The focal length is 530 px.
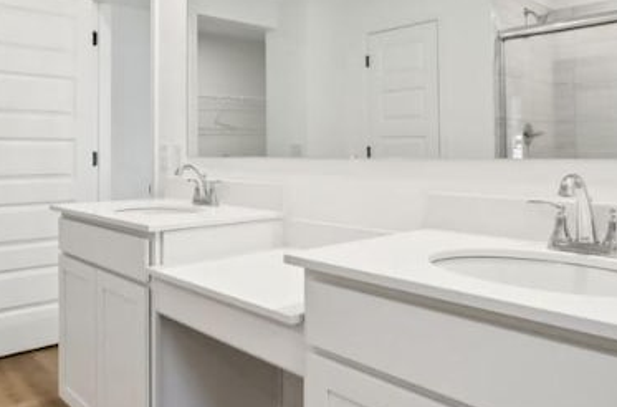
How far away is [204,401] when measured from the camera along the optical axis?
1685 mm

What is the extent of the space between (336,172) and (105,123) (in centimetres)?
183

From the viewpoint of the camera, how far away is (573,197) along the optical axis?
118 cm

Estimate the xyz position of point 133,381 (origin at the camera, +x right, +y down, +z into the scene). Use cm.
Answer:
(-54, 54, 164)

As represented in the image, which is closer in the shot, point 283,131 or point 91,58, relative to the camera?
point 283,131

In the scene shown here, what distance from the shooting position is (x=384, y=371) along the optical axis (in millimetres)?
958

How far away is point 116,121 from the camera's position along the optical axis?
125 inches

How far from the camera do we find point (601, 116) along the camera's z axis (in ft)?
4.05

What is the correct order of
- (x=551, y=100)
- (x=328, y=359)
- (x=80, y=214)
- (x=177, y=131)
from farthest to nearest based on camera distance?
(x=177, y=131) → (x=80, y=214) → (x=551, y=100) → (x=328, y=359)

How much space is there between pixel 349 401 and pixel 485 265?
433 mm

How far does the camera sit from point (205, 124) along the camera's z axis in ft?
7.40

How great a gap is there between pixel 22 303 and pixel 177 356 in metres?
1.62

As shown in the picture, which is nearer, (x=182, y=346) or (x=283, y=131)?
(x=182, y=346)

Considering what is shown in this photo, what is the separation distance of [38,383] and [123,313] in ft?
3.75

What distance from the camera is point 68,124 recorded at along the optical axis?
283 cm

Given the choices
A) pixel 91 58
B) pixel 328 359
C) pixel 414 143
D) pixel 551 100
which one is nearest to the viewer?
pixel 328 359

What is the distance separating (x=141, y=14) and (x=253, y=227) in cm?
203

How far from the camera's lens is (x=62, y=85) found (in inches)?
110

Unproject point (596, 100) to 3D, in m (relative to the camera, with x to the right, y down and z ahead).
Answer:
(0.64, -0.24, 1.24)

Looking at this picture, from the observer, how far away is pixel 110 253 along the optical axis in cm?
171

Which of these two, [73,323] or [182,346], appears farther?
[73,323]

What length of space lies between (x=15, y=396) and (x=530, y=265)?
7.19 ft

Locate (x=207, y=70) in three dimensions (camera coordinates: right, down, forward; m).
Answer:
(-0.43, -0.57, 2.20)
